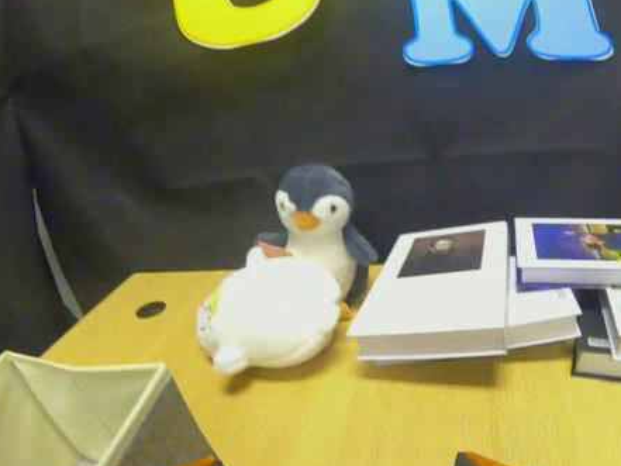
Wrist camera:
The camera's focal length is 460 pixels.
(1) With the gripper opened to 0.4 metres, will the white plush toy at (271, 314) fit between the fingers? Yes or no?
Solution: Yes.
(2) Between the white plush toy at (271, 314) and the storage box at (51, 434), which is at greater depth? Reply in plain English.
Solution: Farther: the white plush toy
